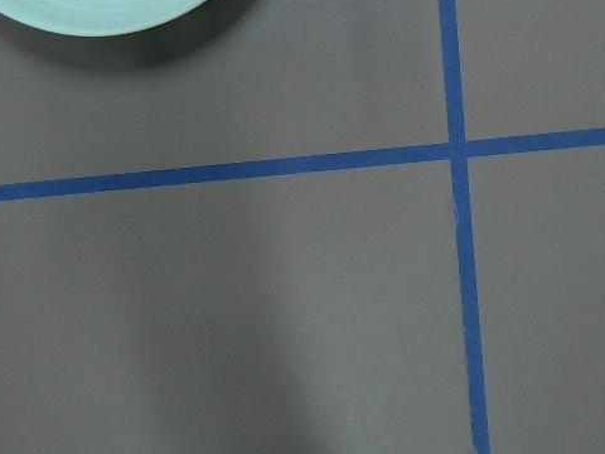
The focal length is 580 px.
Q: Determine whether the surface at (x=140, y=83) is located at a distance greater than 0.2 metres from the camera.
A: Yes.
Q: Is it more than 0.2 metres from the camera to the surface at (x=338, y=440)?
A: Yes.
Q: Any idea how far the surface at (x=338, y=440) is from the surface at (x=519, y=237)?
A: About 0.170 metres.
Q: Estimate depth: the surface at (x=519, y=237).
A: About 0.360 metres.
Q: Tell me if the surface at (x=15, y=424) is nearer to the camera than 0.67 metres.
A: Yes.
Q: Along the viewing direction, how far away is the surface at (x=159, y=392)?
A: About 0.373 metres.
Q: Camera distance of the surface at (x=228, y=192)?
A: About 0.361 metres.
Q: Quick one: depth of the surface at (x=85, y=222)?
A: About 0.364 metres.
